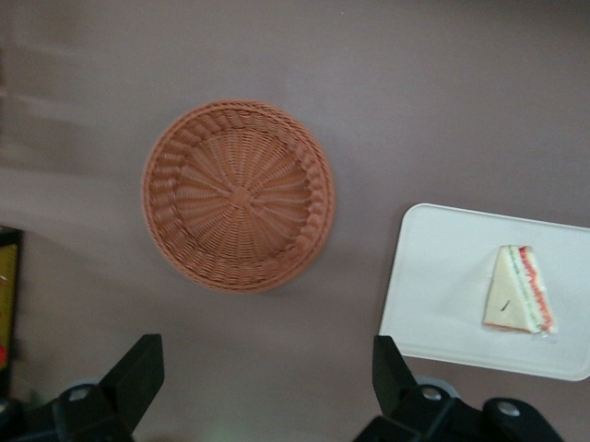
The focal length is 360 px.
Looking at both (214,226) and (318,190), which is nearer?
(318,190)

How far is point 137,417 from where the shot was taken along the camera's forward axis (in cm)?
12.3

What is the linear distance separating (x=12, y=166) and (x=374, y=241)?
2.036ft

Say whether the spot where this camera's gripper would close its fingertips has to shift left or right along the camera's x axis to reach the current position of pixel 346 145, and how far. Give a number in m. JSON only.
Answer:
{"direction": "right", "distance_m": 0.090}

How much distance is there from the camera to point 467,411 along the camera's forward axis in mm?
103

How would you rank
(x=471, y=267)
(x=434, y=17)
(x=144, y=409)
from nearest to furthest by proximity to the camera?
(x=144, y=409)
(x=434, y=17)
(x=471, y=267)

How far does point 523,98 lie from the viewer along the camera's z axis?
1.814 ft

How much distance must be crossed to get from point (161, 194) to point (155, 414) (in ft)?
1.364

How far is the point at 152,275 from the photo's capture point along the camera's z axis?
0.619m

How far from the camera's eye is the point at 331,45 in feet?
1.806

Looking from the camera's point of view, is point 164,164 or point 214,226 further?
point 214,226

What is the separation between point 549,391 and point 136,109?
855mm

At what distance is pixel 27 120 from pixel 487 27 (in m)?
0.745

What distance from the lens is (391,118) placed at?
564 millimetres

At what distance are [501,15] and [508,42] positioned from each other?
0.041 metres

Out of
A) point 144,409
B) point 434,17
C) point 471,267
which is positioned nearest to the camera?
point 144,409

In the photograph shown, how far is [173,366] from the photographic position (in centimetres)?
64.4

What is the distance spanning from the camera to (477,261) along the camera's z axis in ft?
1.947

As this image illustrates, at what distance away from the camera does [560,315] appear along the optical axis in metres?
0.604

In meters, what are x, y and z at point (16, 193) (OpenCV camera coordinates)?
(-0.479, -0.055, 0.605)

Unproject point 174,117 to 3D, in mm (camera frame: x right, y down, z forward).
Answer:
(-198, -175, 575)

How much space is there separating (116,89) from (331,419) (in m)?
0.678

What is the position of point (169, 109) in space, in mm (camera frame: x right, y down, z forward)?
(-207, -188, 574)

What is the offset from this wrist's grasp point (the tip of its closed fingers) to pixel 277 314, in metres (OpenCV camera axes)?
(-0.022, 0.102, 0.458)

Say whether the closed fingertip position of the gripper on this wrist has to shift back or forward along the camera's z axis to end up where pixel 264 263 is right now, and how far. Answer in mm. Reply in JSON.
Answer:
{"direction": "forward", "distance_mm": 421}

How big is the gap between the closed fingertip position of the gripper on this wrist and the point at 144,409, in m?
0.057

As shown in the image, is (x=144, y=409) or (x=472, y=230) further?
(x=472, y=230)
